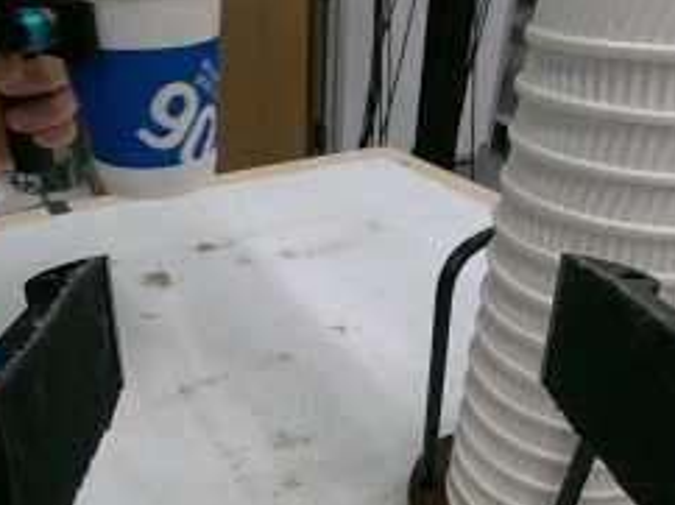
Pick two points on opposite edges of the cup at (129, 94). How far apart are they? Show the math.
True span: about 6.0 cm
Edges: (76, 94), (216, 94)
Span in the image = 216 - 76 = 140 px
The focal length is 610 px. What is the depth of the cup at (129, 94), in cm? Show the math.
Depth = focal length * true span / span in the image = 610 * 6.0 / 140 = 26.1 cm
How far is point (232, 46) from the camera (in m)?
1.818
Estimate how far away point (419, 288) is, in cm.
46.3
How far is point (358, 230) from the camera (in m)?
0.555
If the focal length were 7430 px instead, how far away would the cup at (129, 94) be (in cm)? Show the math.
Depth = focal length * true span / span in the image = 7430 * 6.0 / 140 = 318.4 cm
